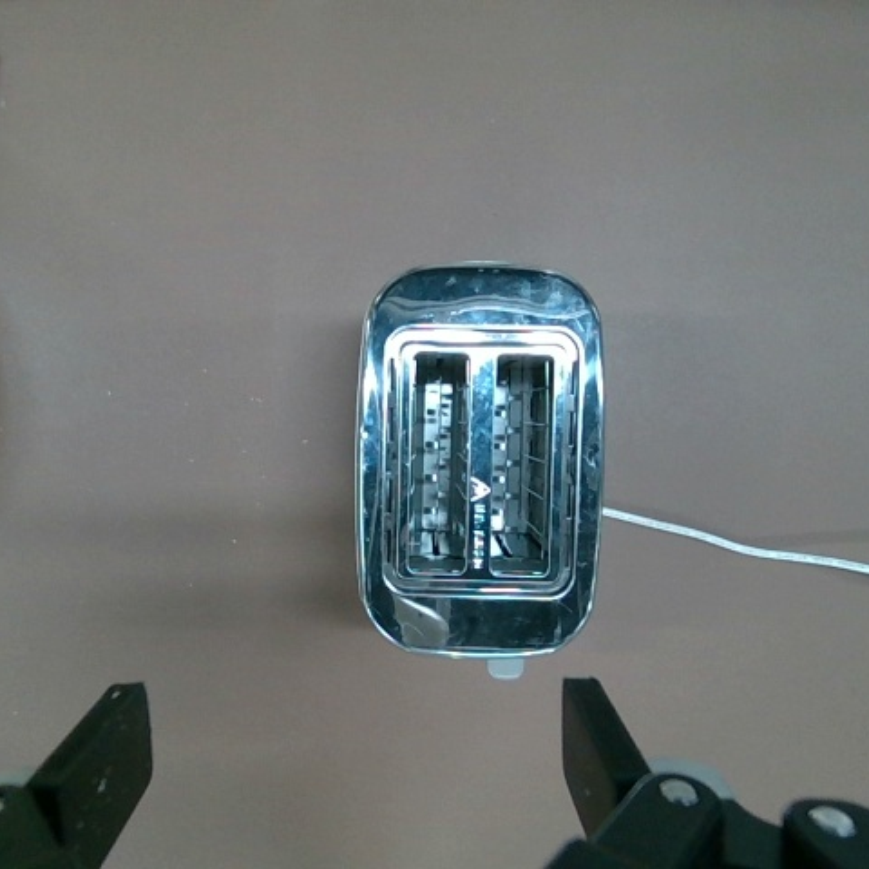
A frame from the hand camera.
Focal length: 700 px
Prompt: Report the longest visible dimension of the toaster seen at <482, 453>.
a) 24.6cm
b) 42.7cm
Response: a) 24.6cm

Prompt: How wide does the toaster seen at <482, 453> measure?
a) 15.5cm
b) 3.9cm
c) 1.9cm
d) 7.7cm
Response: a) 15.5cm

